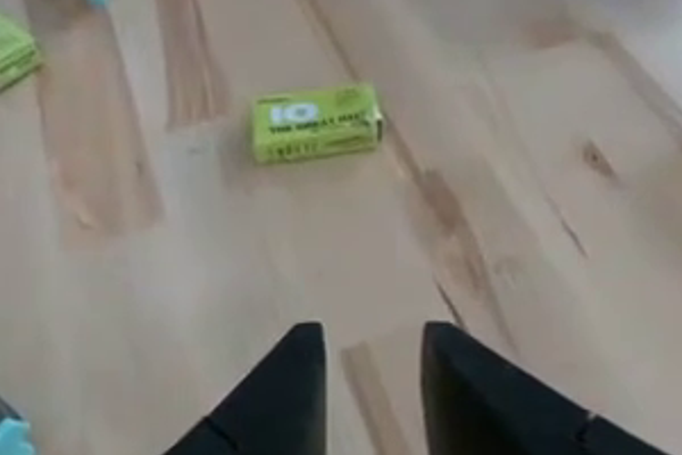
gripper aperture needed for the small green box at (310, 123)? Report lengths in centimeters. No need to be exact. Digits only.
3
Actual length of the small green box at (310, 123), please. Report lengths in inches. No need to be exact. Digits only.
2
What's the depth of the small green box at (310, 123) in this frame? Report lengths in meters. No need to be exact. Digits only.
0.30
